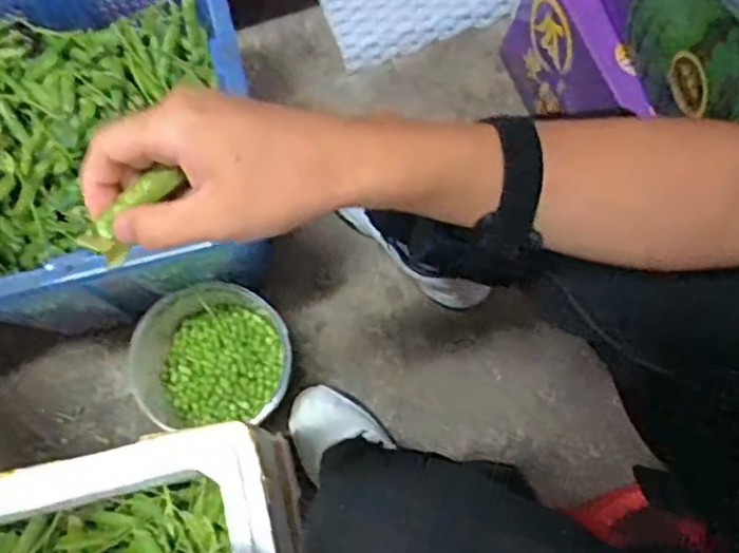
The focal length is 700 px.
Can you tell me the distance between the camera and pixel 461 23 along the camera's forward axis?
1.06 metres

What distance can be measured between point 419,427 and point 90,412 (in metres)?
0.43

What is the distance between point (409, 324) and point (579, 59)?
39.9cm

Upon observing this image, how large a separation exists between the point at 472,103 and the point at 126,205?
2.651 feet

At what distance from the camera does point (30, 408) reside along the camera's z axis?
0.90 metres

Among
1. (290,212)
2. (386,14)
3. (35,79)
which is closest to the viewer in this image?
(290,212)

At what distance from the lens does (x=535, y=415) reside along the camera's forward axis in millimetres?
924

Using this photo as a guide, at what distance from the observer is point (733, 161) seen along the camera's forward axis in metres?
0.36

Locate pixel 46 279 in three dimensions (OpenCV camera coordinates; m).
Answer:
(-0.287, 0.002, 0.624)

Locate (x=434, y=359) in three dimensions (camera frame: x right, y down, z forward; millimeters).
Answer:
(87, 112, 945)

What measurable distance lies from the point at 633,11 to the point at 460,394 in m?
0.50

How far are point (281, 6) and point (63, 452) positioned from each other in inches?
27.30

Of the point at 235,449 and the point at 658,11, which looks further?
the point at 658,11

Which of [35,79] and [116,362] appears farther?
[116,362]

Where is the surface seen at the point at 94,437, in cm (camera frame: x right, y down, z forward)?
(-35.5, 20.8, 90.5)

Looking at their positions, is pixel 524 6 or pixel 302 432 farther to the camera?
pixel 524 6

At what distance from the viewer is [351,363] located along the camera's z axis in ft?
3.05

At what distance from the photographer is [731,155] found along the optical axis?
363 mm

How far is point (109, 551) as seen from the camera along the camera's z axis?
71.6cm

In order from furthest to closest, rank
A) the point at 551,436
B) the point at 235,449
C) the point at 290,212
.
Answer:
1. the point at 551,436
2. the point at 235,449
3. the point at 290,212

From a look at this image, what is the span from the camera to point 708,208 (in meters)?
0.37

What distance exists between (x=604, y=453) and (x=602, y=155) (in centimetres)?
62.6

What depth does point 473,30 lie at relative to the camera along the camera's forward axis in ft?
3.49
